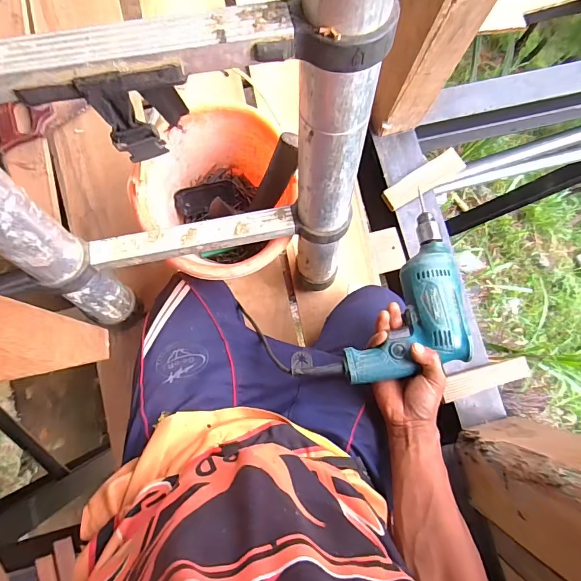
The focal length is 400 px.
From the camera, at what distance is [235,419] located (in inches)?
21.47

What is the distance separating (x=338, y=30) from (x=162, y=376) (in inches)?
18.19

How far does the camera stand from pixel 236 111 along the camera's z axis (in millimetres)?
685

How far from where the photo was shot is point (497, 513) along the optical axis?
684 mm

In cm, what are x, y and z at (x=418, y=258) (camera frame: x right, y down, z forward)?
(17.7, -4.4, 55.0)

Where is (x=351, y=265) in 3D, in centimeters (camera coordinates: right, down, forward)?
(12.9, -5.2, 84.2)

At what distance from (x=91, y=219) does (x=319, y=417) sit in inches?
24.68

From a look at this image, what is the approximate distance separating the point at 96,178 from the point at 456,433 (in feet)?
3.011

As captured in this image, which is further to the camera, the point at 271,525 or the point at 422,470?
the point at 422,470

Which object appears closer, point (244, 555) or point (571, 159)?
point (244, 555)

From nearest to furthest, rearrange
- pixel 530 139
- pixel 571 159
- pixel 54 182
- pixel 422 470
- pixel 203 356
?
pixel 422 470 → pixel 203 356 → pixel 54 182 → pixel 530 139 → pixel 571 159

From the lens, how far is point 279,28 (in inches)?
12.37

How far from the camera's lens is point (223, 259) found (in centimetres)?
79.6

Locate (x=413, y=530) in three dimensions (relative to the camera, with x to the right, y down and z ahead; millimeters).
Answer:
(137, 268, 444)

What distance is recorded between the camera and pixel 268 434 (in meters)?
0.515

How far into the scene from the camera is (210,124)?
2.316 feet

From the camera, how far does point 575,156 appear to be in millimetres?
1735

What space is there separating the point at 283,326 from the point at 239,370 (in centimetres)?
22.2

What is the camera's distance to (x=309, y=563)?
261 millimetres

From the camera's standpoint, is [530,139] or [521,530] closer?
[521,530]

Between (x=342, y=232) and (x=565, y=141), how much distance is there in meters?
1.256

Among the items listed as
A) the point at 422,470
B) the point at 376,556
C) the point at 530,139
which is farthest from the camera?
the point at 530,139

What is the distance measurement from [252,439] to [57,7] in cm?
102.6
